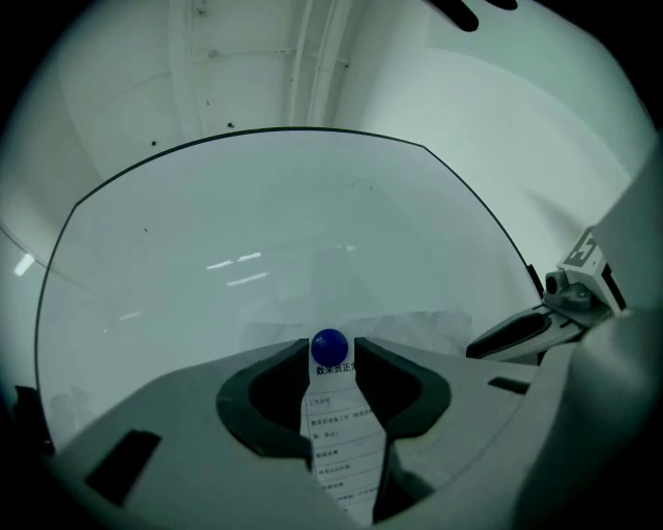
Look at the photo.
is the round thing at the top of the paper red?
no, it's blue.
From where this photo was taken, how far away is the spot at pixel 263,336, in cm? Round it.
roughly 11 centimeters
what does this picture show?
a wide-angle view past a gripper's dark jaws toward a glossy white board, with a printed sheet and a small round object between the jaws.
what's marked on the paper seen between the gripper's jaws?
it has lines of dark printed text, with thin lines between the rows.
The spot at pixel 461,198 — depth, in cm? Round it.
roughly 32 centimeters
farther from camera: the spot at pixel 215,183 or the spot at pixel 198,303?
the spot at pixel 215,183
Distance from camera: which is greater, the point located at 329,346 or the spot at pixel 252,157?
the spot at pixel 252,157
